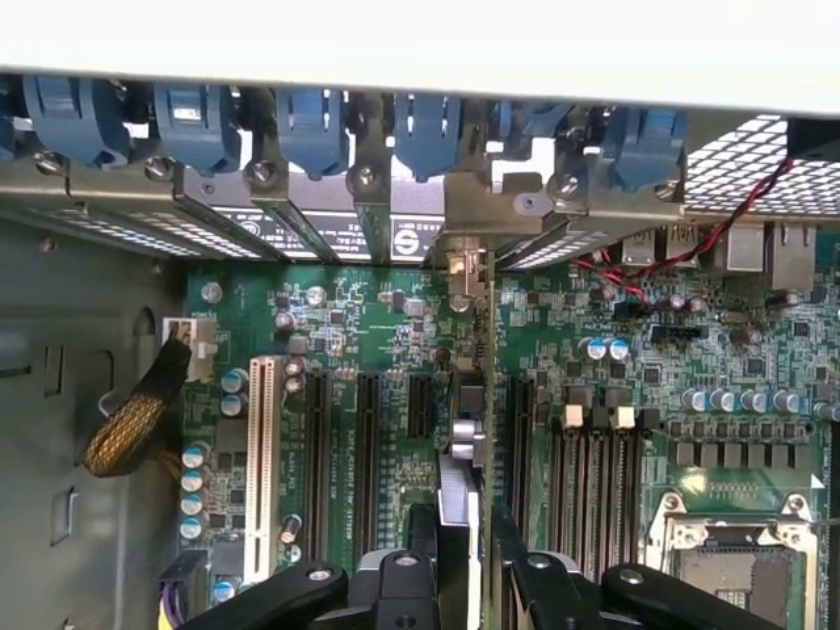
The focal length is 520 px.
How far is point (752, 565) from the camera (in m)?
0.218
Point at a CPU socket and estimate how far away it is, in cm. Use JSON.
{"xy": [734, 558], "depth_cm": 21.7}
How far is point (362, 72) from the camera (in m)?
0.061
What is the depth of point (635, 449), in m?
0.213
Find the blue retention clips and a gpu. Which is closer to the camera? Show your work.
Blue retention clips: at (428, 130), depth ~ 8.8 cm
Gpu: at (462, 494), depth ~ 12.6 cm
Depths: 8.8 < 12.6
Answer: blue retention clips
